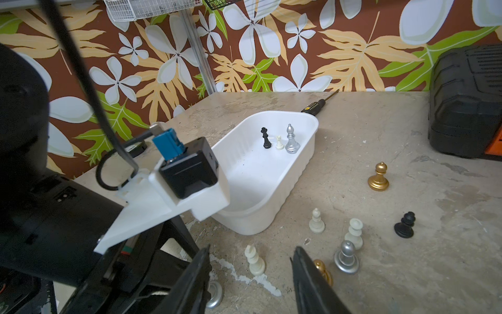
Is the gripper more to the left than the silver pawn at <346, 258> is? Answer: Yes
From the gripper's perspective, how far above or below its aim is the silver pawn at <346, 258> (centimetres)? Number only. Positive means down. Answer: 8.7
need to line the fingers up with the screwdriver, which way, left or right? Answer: right
